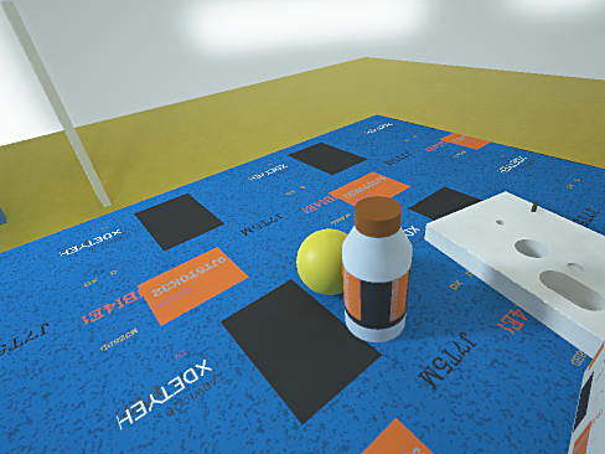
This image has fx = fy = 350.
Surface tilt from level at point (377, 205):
0 deg
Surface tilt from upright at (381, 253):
28 deg
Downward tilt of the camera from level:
34 deg
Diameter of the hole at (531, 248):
3cm
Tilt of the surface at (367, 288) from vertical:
0 deg
